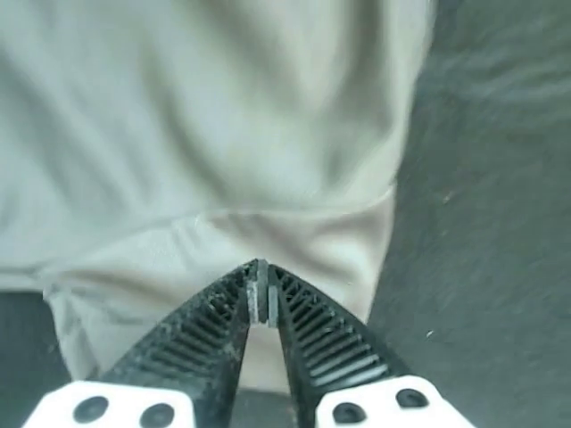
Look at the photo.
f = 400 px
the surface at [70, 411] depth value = 7.2 cm
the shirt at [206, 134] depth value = 15.1 cm
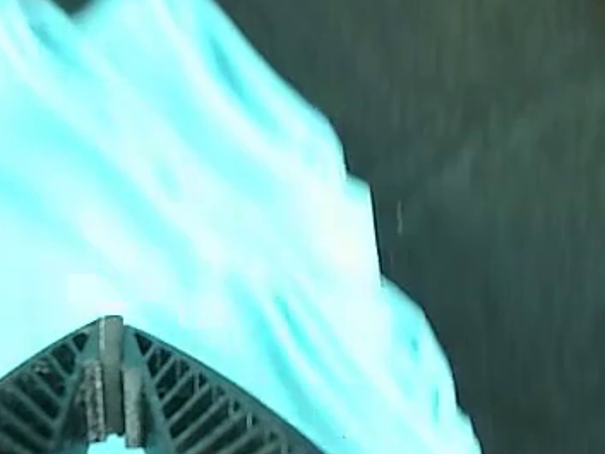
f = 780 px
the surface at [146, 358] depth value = 12.1 cm
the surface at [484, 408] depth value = 16.5 cm
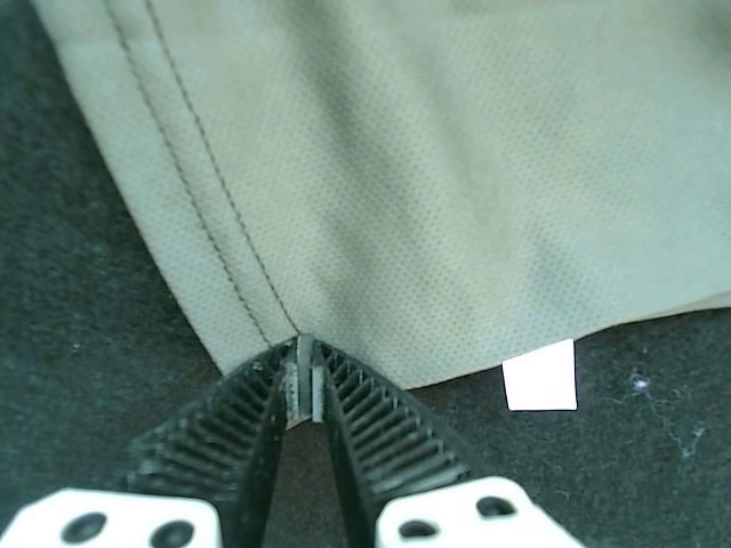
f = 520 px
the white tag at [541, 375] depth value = 15.1 cm
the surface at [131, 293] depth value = 13.6 cm
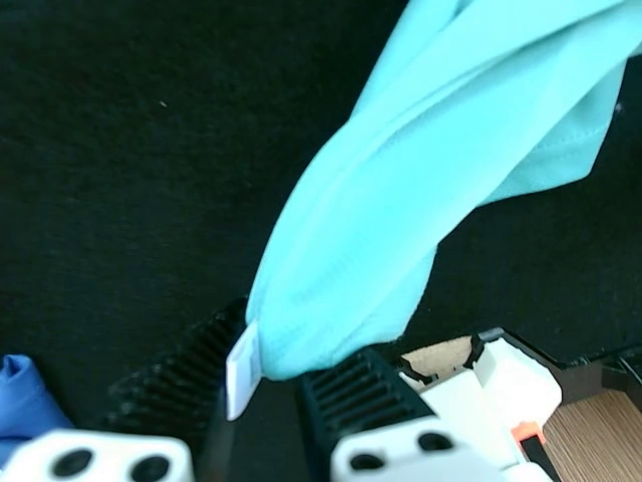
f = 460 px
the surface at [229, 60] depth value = 14.8 cm
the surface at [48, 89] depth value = 14.8 cm
